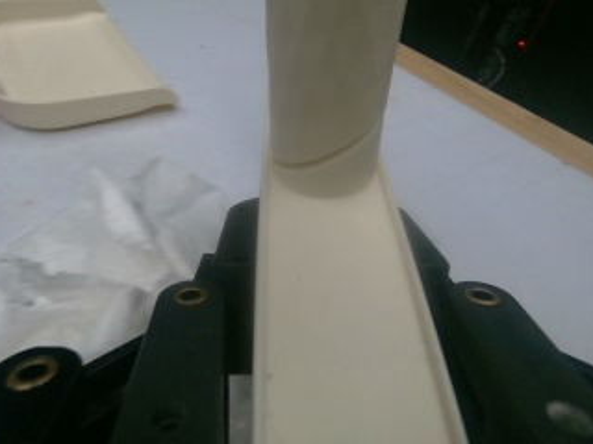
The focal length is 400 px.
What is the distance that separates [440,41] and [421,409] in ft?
5.314

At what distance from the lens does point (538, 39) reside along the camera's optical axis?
162.0 centimetres

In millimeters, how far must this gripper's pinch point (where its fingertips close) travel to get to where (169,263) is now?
86

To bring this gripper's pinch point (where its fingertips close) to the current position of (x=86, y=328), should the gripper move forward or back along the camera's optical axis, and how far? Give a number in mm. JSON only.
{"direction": "forward", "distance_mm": 33}

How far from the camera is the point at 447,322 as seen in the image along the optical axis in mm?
73

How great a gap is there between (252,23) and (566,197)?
31.3 centimetres

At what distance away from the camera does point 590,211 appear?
0.831 ft

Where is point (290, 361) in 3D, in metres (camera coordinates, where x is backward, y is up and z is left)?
(-0.067, -0.023, 0.001)

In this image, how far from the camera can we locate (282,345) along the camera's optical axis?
69mm

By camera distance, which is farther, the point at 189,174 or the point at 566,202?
the point at 566,202

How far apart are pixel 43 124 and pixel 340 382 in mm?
232

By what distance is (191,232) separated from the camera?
0.188 m

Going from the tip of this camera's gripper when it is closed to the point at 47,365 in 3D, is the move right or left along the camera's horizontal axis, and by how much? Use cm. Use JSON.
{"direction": "left", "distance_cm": 4.2}

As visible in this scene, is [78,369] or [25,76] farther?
[25,76]

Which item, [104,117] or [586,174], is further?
[586,174]

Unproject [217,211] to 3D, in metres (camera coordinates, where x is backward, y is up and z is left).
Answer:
(-0.201, 0.005, 0.040)

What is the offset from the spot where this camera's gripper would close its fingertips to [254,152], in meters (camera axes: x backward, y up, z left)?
(-0.129, 0.048, 0.030)

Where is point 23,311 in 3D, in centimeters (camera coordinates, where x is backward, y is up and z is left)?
(-14.7, -3.4, 10.3)

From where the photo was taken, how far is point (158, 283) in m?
0.165

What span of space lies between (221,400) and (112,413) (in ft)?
0.079

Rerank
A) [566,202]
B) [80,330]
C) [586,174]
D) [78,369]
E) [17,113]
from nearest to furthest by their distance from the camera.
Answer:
1. [78,369]
2. [80,330]
3. [17,113]
4. [566,202]
5. [586,174]

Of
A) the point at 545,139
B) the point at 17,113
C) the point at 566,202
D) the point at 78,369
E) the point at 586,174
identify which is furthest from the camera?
the point at 545,139

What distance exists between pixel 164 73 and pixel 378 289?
0.908 feet

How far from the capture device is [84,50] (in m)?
0.303

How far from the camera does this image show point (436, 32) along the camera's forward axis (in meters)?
1.406

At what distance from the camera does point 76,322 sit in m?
0.147

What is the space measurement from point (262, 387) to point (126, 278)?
0.120 m
